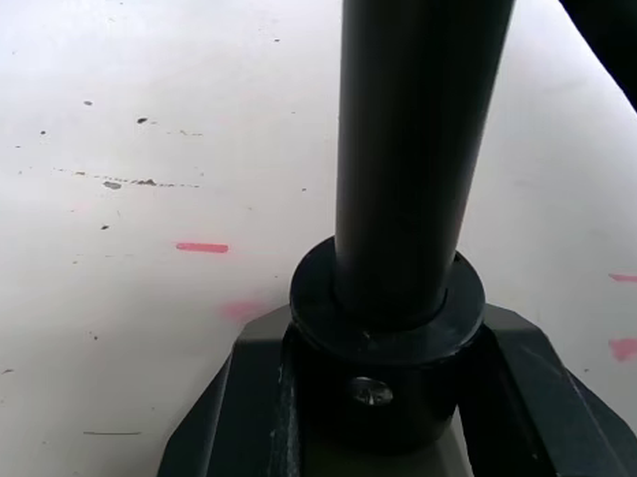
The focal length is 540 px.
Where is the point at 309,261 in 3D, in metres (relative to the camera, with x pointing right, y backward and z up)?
(-0.001, -0.085, -0.004)

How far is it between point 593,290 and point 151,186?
0.108m

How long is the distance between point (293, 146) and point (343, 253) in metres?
0.086

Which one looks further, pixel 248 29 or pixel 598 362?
pixel 248 29

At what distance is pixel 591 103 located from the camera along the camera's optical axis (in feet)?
0.609

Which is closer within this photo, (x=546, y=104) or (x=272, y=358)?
(x=272, y=358)

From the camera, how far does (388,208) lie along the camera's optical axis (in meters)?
0.062

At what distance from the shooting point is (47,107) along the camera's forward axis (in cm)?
15.2

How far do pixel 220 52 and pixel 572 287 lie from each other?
0.135m

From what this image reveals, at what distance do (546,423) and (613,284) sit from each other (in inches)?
3.00

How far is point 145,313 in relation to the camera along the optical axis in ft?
0.347

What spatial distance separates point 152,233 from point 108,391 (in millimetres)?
40

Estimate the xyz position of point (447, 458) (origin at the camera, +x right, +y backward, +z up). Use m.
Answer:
(0.022, -0.089, -0.037)

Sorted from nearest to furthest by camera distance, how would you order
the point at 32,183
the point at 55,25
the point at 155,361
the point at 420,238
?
the point at 420,238 → the point at 155,361 → the point at 32,183 → the point at 55,25

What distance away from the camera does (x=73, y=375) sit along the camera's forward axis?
3.74 inches

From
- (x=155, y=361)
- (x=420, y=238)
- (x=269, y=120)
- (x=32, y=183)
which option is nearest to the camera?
(x=420, y=238)

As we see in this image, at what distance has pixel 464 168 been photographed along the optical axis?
6.1cm

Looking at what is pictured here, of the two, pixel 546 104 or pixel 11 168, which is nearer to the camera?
pixel 11 168

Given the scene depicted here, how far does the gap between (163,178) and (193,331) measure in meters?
0.049

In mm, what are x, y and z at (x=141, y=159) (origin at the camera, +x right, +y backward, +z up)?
(-46, -140, 20)

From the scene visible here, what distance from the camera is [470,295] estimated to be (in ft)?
0.252

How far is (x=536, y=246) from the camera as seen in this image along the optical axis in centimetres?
13.0

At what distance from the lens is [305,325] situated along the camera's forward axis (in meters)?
0.074
